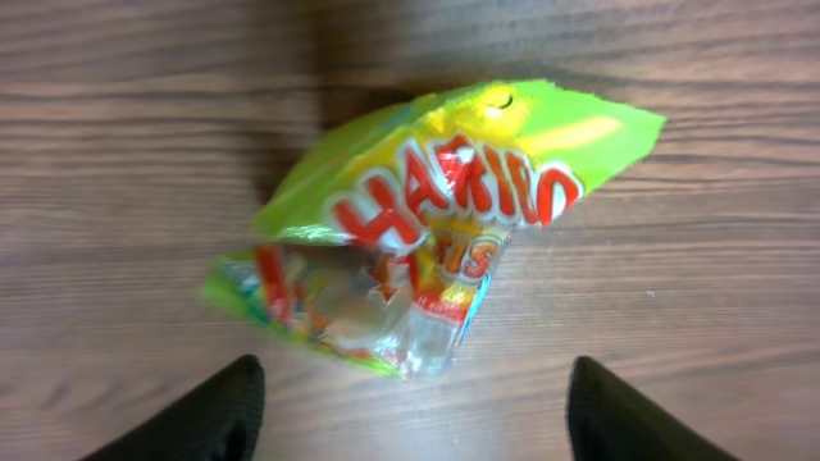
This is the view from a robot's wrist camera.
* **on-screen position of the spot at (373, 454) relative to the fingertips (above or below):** below
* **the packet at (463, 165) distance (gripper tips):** 0.059 metres
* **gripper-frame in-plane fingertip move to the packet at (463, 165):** 0.015 metres right / 0.037 metres up
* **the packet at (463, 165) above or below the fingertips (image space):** above
